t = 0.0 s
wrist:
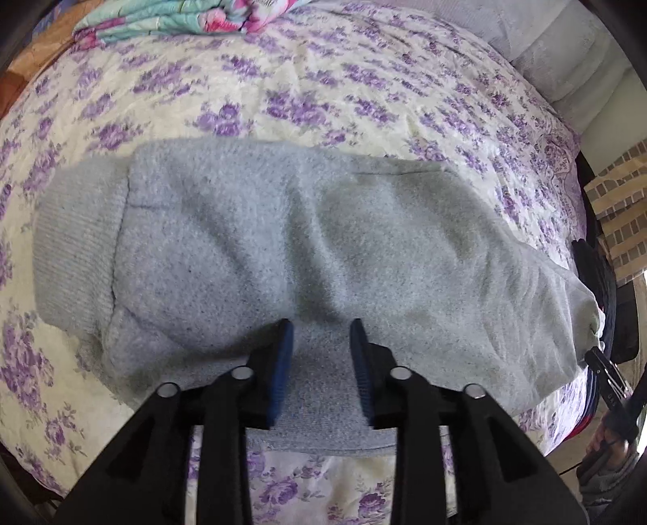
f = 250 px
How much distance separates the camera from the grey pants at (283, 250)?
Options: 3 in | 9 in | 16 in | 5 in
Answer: 5 in
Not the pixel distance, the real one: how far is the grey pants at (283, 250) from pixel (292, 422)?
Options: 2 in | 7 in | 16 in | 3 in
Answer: 3 in
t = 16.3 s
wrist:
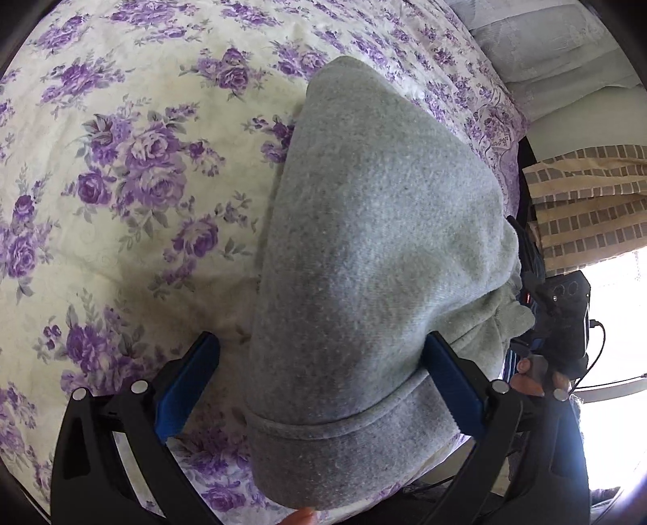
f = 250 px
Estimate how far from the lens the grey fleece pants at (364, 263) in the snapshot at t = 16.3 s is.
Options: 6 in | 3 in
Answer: 3 in
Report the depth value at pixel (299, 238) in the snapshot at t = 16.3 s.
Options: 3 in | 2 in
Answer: 3 in
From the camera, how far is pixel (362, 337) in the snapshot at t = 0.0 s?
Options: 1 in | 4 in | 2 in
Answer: 4 in
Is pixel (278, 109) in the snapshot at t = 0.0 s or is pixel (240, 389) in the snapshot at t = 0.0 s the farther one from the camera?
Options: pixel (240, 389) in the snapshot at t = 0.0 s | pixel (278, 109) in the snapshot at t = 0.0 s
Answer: pixel (278, 109) in the snapshot at t = 0.0 s
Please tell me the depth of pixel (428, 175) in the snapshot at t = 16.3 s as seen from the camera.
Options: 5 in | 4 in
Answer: 4 in
